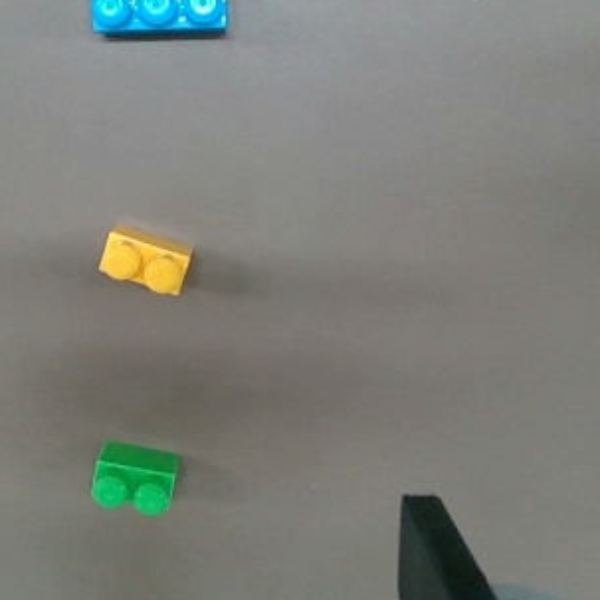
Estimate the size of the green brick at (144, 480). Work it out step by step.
True size ≈ 6.1 cm
Opposite edges: (95, 470), (172, 486)
Size in pixels = √((172 − 95)² + (486 − 470)²) = 79 px
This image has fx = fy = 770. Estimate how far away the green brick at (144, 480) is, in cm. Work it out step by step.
Distance = focal length × true size ÷ size in pixels = 770 × 6.1 ÷ 79 = 59.5 cm
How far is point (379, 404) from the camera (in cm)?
62.8
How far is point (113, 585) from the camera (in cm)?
65.6
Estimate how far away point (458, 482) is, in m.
0.640
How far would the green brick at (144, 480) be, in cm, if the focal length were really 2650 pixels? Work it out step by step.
Distance = focal length × true size ÷ size in pixels = 2650 × 6.1 ÷ 79 = 204.6 cm
